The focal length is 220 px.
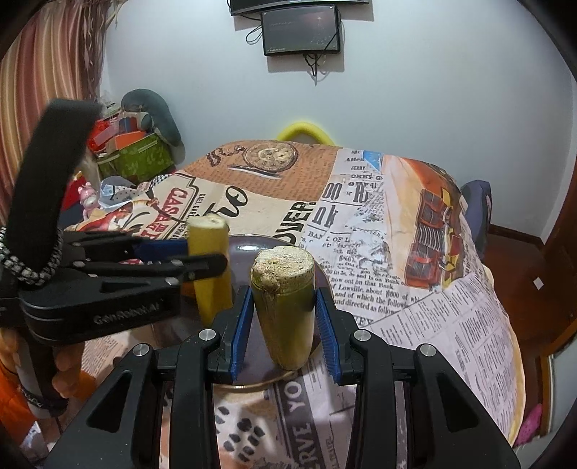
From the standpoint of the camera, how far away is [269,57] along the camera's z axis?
0.906m

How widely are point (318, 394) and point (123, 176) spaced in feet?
5.066

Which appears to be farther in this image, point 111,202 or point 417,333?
point 111,202

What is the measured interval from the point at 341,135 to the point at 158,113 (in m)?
1.177

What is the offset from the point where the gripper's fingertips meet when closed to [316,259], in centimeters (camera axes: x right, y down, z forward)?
(4.3, -0.9, 15.7)

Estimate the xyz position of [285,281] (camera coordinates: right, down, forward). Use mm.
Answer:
(1, 18, 96)

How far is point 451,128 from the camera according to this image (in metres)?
0.838

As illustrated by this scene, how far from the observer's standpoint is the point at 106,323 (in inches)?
2.51

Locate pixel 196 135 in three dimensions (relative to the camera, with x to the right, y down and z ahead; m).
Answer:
(-0.586, -0.704, 1.332)

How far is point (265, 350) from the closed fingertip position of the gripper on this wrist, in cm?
9.0

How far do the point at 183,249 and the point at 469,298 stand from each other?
32.4cm

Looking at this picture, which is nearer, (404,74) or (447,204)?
(447,204)

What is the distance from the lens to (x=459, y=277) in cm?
22.5

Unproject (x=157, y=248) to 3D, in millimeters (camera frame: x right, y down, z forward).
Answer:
(-98, 8, 158)

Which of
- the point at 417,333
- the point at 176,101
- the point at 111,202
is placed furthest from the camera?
the point at 176,101

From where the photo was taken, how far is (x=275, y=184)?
1.454ft

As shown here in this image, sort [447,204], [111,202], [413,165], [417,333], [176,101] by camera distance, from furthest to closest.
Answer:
[176,101] > [111,202] > [413,165] > [447,204] > [417,333]

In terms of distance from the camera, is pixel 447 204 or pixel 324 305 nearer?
pixel 324 305

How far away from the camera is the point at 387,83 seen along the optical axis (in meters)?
0.830

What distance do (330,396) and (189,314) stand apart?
0.161 metres

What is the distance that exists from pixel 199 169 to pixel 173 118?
3.961 ft

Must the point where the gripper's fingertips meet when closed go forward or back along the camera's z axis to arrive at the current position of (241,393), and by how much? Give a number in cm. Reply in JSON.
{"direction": "forward", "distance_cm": 2.9}

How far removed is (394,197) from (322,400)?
12.70 inches

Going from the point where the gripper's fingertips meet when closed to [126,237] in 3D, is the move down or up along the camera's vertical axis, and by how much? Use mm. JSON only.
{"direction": "up", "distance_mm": 37}

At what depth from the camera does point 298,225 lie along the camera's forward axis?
33.6 cm

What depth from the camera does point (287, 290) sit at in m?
0.097

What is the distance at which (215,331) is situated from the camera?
76 mm
